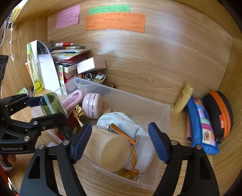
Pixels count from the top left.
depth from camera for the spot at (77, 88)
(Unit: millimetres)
approximately 262 millimetres
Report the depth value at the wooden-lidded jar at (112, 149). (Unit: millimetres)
approximately 101 millimetres
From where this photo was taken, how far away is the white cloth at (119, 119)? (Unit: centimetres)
approximately 16.5 centimetres
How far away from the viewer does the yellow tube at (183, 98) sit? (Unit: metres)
approximately 0.235 metres
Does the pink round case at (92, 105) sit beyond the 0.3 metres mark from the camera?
no
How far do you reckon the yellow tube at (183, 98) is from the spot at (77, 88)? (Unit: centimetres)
approximately 32.6 centimetres
